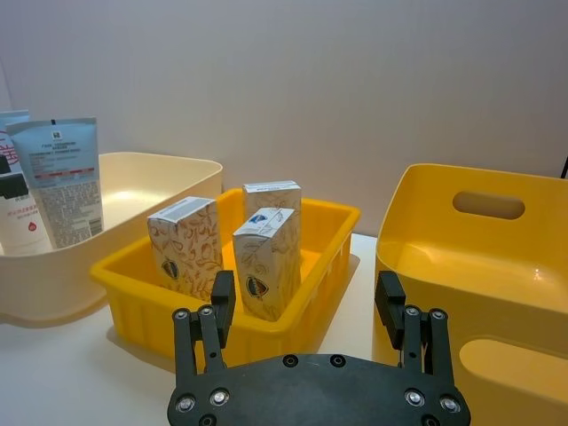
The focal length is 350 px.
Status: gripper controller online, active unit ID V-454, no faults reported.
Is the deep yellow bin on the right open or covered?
The bin on the right is open at the top.
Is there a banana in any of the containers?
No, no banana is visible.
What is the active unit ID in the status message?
V-454
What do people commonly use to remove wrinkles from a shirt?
An iron
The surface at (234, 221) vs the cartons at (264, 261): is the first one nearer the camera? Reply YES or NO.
NO
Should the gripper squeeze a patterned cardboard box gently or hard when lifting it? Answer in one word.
Gently
